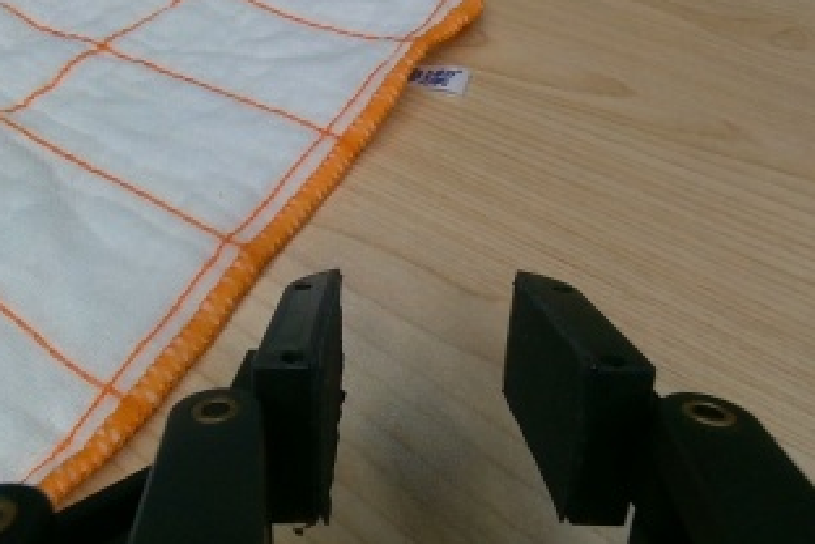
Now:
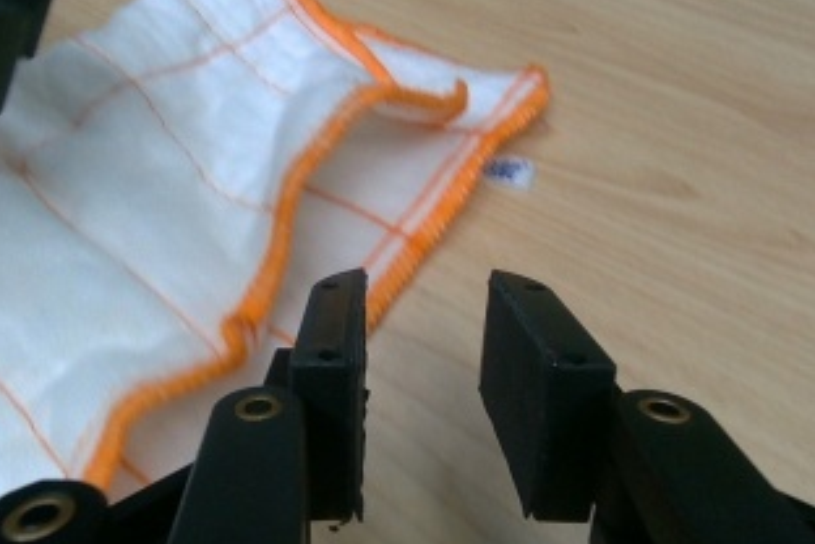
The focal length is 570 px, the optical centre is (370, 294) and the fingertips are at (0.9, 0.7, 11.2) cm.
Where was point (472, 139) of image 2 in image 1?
[403, 45]
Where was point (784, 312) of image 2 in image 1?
[715, 195]
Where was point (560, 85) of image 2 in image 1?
out of view
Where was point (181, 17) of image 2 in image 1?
out of view
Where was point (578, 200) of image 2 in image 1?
[512, 101]
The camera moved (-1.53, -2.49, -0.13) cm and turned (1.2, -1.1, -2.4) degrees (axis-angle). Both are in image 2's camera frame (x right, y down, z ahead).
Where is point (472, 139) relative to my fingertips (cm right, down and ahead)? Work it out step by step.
Match in image 1: (403, 45)
Lens distortion: small
With the camera's turn undone = (403, 45) rotated by (-1.2, 1.1, 2.4) degrees = (424, 61)
Disparity in y = 61 - 139 = -78 px
Pixels from centre = 61 - 294 = -233 px
Depth = (focal length × move down - pixels from centre × move ahead) / disparity = (570 × (-2.49) - (-233) × (-0.13)) / (-78) = (-1419.3 - 30.29) / (-78) = -1449.59 / (-78) = 18.6 cm
Right of the camera = (x - centre x) × depth / focal length = (472 - 370) × 18.6 / 570 = 3.3 cm
Down from the camera = (y - centre y) × depth / focal length = (139 - 294) × 18.6 / 570 = -5.1 cm
From the fingertips = (right, down, depth) - fingertips = (3.3, -5.1, 18.6) - (0.9, 0.7, 11.2) = (2.4, -5.8, 7.4) cm
Between the fingers? no
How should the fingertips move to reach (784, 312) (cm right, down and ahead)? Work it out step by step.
Match in image 1: (715, 195)
Lens distortion: small
With the camera's turn undone = (715, 195) rotated by (-1.2, 1.1, 2.4) degrees = (733, 221)
Disparity in y = 221 - 312 = -91 px
Pixels from centre = 221 - 294 = -73 px
Depth = (focal length × move down - pixels from centre × move ahead) / disparity = (570 × (-2.49) - (-73) × (-0.13)) / (-91) = (-1419.3 - 9.49) / (-91) = -1428.79 / (-91) = 15.7 cm
Right of the camera ≈ 11.6 cm
Down from the camera ≈ 0.5 cm
From the fingertips = (right, down, depth) - fingertips = (11.6, 0.5, 15.7) - (0.9, 0.7, 11.2) = (10.7, -0.2, 4.5) cm
Between the fingers? no
